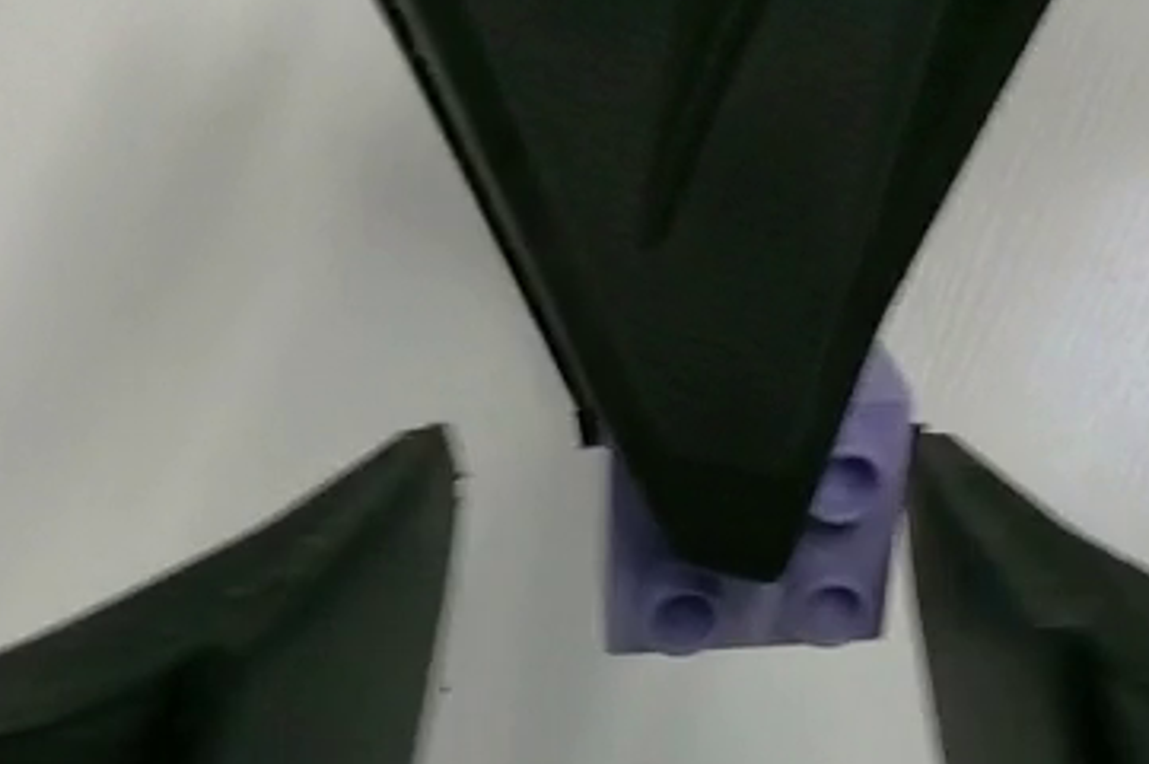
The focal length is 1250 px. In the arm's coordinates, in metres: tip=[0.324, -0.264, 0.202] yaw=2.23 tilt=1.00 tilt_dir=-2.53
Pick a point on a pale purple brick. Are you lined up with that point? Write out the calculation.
Pale purple brick: at (765, 619)
Where the gripper would land if lowered vertically: (675, 462)
Error right in the image ≈ 0.009 m
Error up in the image ≈ -0.017 m
Image right, in the arm's axes = (cos(yaw), sin(yaw)) = (cos(2.23), sin(2.23)) = (-0.612, 0.790)
Image up, in the arm's axes = (-sin(yaw), cos(yaw)) = (-0.790, -0.612)
Move = error right × image right + error up × image up = 0.009 × (-0.612, 0.790) + (-0.017) × (-0.790, -0.612) = (0.008, 0.018) m
Goal = tip + move = (0.324, -0.264) + (0.008, 0.018) = (0.332, -0.246) m
Distance to move = √(0.008² + 0.018²) = 0.01970 m
Lined up (within 0.02 m)? 0.01970 < 0.02, so yes
